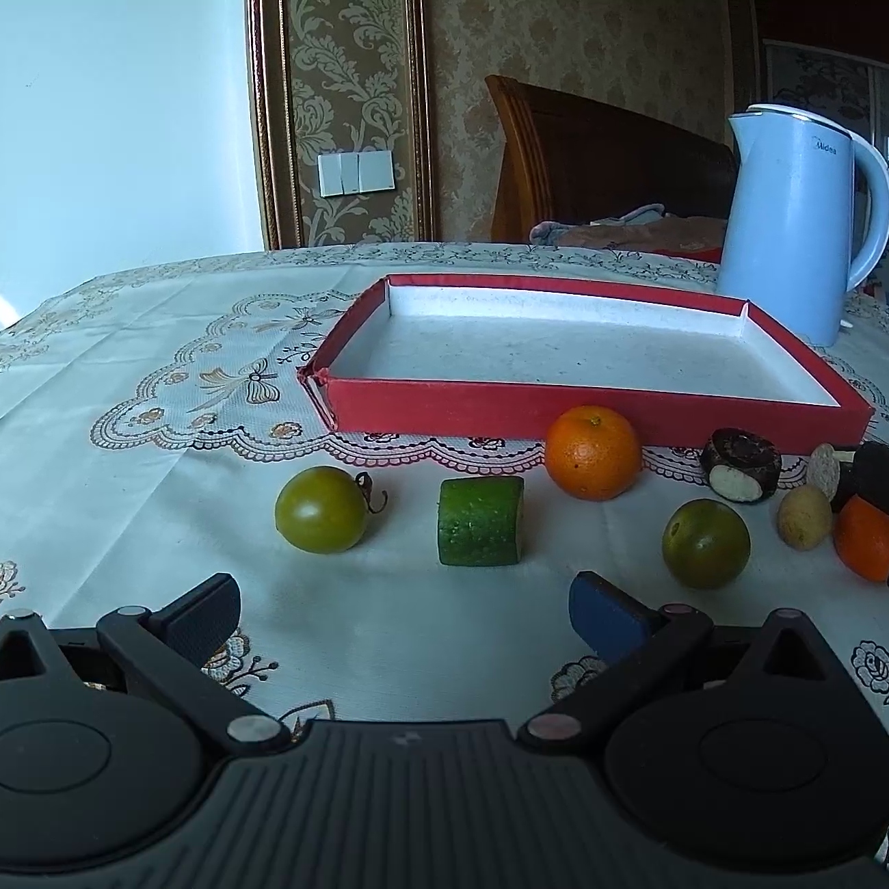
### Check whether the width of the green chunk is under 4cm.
Yes

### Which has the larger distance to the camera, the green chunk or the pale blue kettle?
The pale blue kettle

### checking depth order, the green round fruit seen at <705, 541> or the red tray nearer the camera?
The green round fruit

